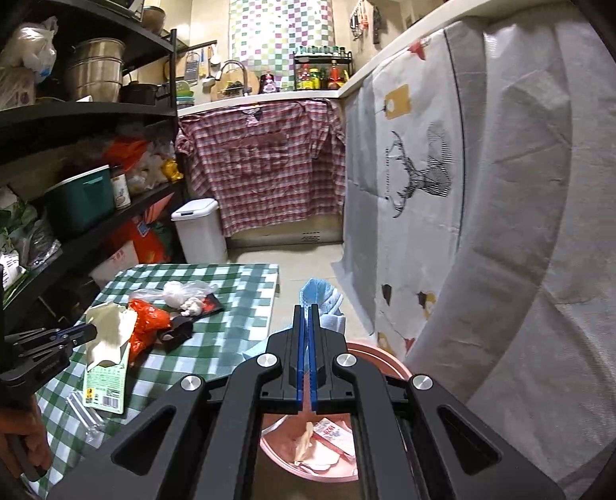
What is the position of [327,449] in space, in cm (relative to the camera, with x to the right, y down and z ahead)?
(4.4, 44.6, 40.9)

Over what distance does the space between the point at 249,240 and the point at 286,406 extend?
132.0 cm

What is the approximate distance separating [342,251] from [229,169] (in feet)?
2.379

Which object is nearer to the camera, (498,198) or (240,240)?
(498,198)

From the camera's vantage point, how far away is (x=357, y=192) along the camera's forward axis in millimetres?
850

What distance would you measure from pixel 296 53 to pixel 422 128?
145.7 centimetres

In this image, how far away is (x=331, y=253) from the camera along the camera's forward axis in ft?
4.306

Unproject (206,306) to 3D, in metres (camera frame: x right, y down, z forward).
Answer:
(-0.199, 0.112, 0.443)

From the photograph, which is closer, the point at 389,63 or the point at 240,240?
the point at 389,63

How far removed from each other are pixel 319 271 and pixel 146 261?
0.784 metres

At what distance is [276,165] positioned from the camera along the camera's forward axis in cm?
113.0

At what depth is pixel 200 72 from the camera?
4.305 ft

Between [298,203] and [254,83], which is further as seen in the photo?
[254,83]

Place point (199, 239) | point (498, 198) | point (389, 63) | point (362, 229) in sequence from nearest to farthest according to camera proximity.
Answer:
point (498, 198)
point (389, 63)
point (362, 229)
point (199, 239)

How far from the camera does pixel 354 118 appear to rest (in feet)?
2.678

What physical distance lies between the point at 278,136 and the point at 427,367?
3.599ft

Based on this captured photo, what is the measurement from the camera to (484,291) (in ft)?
0.726

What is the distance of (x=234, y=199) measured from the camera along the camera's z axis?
1166 mm

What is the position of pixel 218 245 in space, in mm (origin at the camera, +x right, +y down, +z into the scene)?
(-436, -22, 1132)

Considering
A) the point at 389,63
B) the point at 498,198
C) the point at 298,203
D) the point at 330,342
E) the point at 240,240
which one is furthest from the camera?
the point at 240,240

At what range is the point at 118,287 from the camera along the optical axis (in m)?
0.505

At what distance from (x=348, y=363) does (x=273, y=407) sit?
0.096 ft

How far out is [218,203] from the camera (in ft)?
3.678
